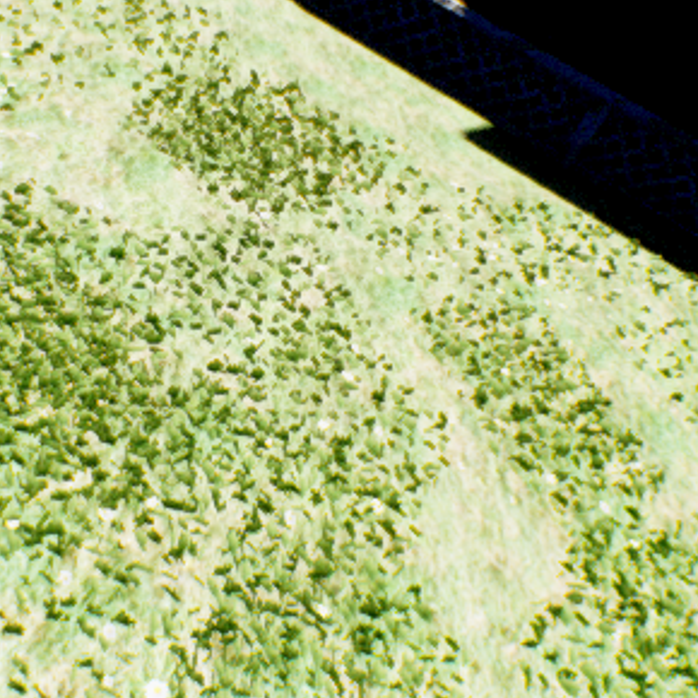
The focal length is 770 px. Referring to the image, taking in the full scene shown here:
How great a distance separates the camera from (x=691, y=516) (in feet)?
20.5

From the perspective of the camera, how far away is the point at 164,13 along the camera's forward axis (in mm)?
8114

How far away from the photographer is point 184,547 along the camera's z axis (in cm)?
399

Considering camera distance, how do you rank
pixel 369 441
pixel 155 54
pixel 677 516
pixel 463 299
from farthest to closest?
pixel 155 54 → pixel 463 299 → pixel 677 516 → pixel 369 441

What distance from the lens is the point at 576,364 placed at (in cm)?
689

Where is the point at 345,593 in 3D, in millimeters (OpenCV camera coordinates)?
(-58, 1270, 4352)

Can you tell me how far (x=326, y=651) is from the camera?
4081 millimetres

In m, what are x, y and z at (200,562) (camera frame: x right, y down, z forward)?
(-0.78, 1.07, 4.04)

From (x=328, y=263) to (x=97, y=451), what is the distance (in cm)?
277

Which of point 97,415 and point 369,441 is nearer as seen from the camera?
point 97,415

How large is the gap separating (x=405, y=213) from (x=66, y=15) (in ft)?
12.9

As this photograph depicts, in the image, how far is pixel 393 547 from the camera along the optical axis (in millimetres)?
4608

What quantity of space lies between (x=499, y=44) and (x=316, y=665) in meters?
7.95

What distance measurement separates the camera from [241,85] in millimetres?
7752

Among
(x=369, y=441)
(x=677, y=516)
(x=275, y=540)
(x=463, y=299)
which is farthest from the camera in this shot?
(x=463, y=299)

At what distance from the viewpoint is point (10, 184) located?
5.15m

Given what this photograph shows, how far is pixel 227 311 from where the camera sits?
17.6 feet

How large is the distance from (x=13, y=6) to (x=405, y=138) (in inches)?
172

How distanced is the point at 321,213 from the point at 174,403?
275 centimetres

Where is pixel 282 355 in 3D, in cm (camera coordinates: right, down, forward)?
(-48, 2, 533)

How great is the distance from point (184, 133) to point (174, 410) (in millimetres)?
3057

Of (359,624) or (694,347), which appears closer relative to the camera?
(359,624)

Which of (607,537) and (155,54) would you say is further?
(155,54)
